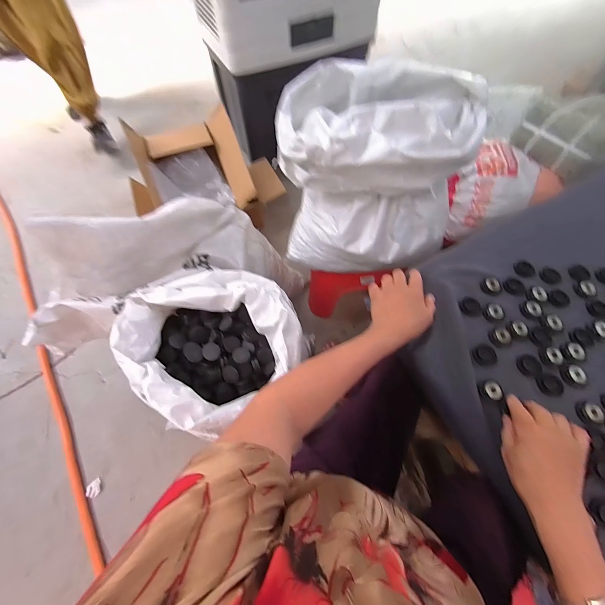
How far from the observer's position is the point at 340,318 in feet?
3.230

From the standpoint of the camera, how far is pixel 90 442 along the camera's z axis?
0.831m

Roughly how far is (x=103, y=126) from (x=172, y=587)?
1.719 m

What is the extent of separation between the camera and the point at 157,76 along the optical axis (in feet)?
6.001

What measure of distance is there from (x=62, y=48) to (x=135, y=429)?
1.501m

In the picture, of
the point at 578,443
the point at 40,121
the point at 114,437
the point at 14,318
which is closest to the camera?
the point at 578,443

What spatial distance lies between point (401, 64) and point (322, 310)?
67.4 cm

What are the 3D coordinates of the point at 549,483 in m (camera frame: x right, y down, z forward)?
(0.271, 0.198, 0.314)

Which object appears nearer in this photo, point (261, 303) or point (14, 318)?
point (261, 303)

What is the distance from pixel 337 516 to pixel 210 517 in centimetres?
11.7

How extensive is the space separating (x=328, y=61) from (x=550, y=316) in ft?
2.072

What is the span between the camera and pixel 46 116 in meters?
1.551

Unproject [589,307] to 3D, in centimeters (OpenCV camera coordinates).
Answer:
(48.2, 0.8, 48.1)

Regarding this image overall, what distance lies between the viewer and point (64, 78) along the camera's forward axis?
1199 millimetres

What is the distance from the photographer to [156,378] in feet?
1.534

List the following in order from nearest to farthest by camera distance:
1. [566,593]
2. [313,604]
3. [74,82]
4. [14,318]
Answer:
1. [313,604]
2. [566,593]
3. [14,318]
4. [74,82]

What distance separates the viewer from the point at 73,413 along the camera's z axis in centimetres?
86.6

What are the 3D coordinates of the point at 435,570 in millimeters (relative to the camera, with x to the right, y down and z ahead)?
(126, 255, 272)

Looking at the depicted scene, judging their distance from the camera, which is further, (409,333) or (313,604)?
(409,333)

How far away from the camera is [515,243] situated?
1.065 metres

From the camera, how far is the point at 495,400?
410 millimetres

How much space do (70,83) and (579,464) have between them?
1.919 meters

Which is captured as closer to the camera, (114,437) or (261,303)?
(261,303)
